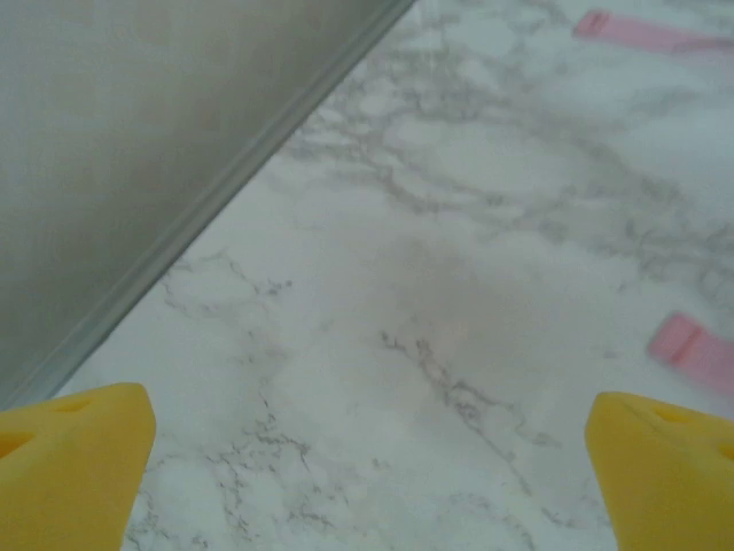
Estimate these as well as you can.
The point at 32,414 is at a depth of 8 centimetres.
